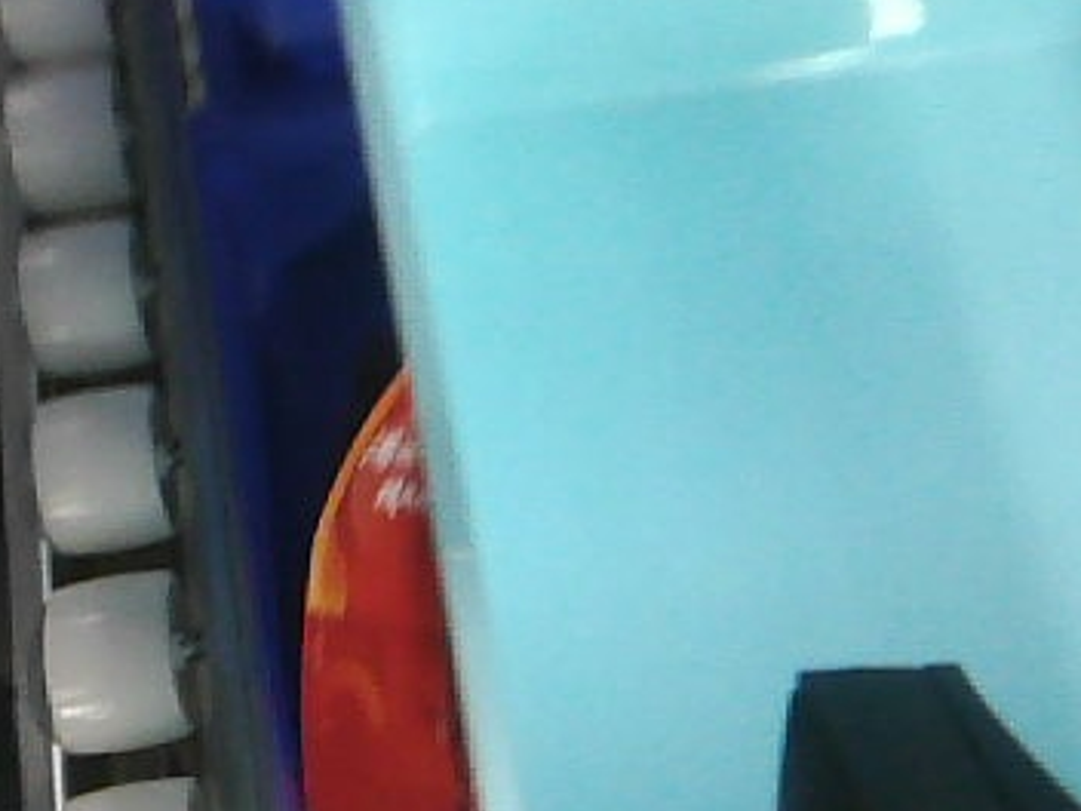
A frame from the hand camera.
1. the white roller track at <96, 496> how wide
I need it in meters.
Around 0.024 m, I'd say.
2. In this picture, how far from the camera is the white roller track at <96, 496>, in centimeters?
It's roughly 29.3 cm from the lens.
